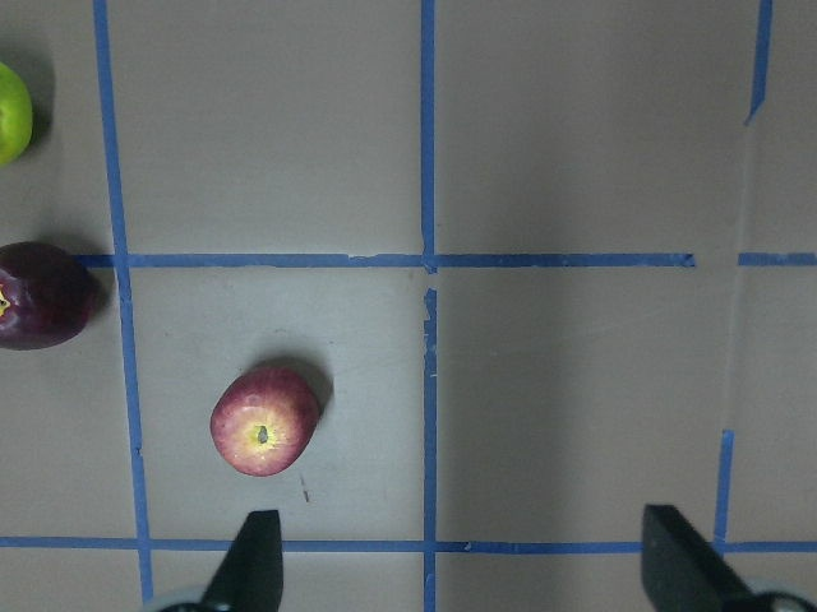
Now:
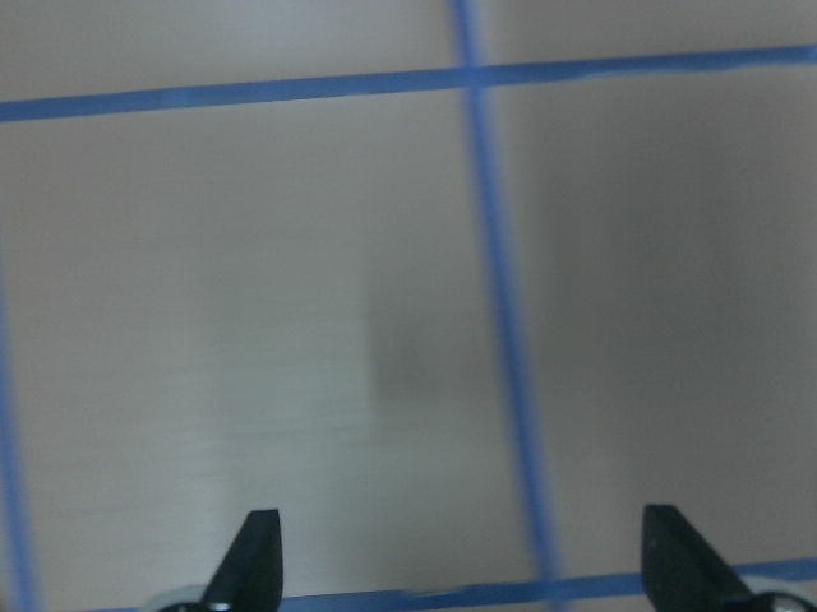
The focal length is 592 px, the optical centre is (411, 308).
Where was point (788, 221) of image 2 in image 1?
[554, 64]
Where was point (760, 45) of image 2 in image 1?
out of view
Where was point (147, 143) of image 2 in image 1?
out of view
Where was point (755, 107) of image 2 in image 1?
out of view
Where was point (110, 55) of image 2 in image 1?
out of view
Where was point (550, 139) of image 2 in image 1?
out of view
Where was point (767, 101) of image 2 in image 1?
out of view
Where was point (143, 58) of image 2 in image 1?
out of view
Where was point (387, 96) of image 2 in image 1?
out of view
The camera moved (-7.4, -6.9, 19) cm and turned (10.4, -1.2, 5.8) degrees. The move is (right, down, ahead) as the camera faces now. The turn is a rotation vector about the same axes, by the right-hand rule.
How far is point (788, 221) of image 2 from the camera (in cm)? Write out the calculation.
In image 1: (554, 64)
Lens distortion: small
With the camera's turn undone = (554, 64) rotated by (-10.4, 1.2, -5.8) degrees = (540, 168)
Disparity in x = 540 − 788 = -248 px
Pixels from centre = 540 − 411 = 129 px
Depth = (focal length × move right − pixels from centre × move ahead) ÷ disparity = (592 × (-7.4) − 129 × 19) ÷ (-248) = (-4380.8 − 2451) ÷ (-248) = -6831.8 ÷ (-248) = 27.5 cm
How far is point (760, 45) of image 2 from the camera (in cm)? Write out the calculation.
In image 1: out of view, so can't triangulate
Depth by eye ≈ 27.6 cm
